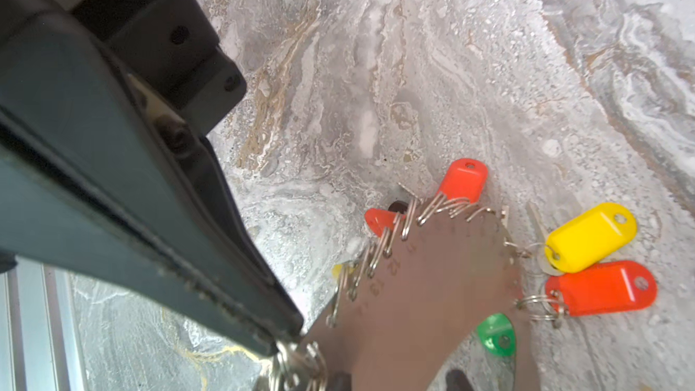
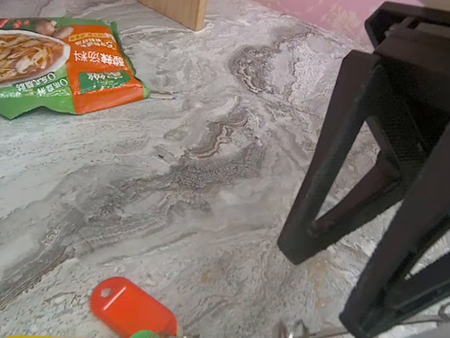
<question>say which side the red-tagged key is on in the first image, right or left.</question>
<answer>Right.</answer>
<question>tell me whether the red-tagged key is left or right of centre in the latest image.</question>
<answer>Left.</answer>
